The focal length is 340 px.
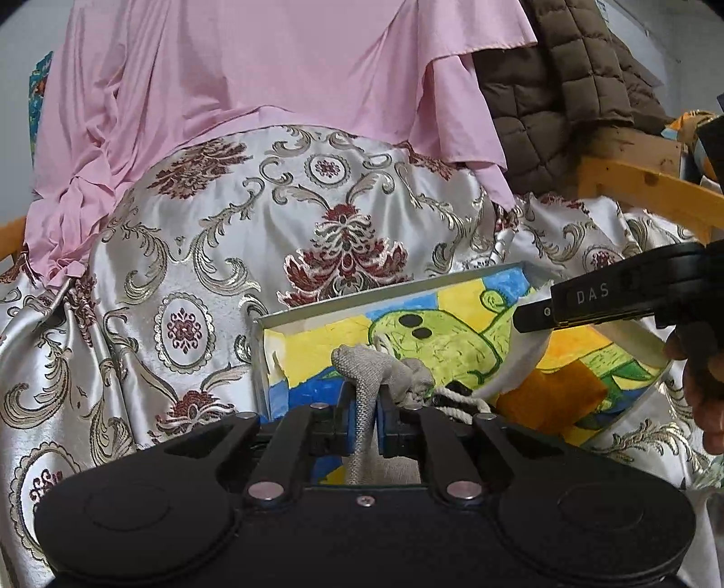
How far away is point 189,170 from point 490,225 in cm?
47.4

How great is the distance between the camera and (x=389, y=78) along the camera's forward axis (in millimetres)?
710

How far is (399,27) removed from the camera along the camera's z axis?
641mm

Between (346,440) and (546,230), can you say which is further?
(546,230)

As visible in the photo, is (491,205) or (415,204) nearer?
(415,204)

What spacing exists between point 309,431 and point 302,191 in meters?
0.378

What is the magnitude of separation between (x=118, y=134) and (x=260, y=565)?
2.841ft

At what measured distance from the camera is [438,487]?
0.197ft

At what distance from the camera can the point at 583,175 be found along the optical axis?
1.780 feet

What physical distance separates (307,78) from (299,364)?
722 millimetres

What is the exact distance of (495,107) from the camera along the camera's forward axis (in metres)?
0.580

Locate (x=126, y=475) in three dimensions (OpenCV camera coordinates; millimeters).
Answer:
(-52, 36, 54)

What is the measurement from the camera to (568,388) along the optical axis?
0.675 ft

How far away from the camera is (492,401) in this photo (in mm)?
222

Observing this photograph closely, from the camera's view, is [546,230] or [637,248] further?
[546,230]

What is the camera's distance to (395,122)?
0.741 meters

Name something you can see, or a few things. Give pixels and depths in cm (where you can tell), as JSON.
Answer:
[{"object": "silver brocade cover", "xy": [204, 253], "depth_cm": 33.7}, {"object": "shallow silver-rimmed tray", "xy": [260, 362], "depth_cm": 28.7}, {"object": "knotted white cord", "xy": [457, 413]}, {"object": "brown quilted jacket", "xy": [566, 82], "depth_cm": 45.1}, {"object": "grey woven cloth", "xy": [362, 362], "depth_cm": 13.9}, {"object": "pink cloth", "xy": [249, 68], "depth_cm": 60.8}]

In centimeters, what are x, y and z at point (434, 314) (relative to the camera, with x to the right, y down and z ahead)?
(7.4, 0.3, 36.6)
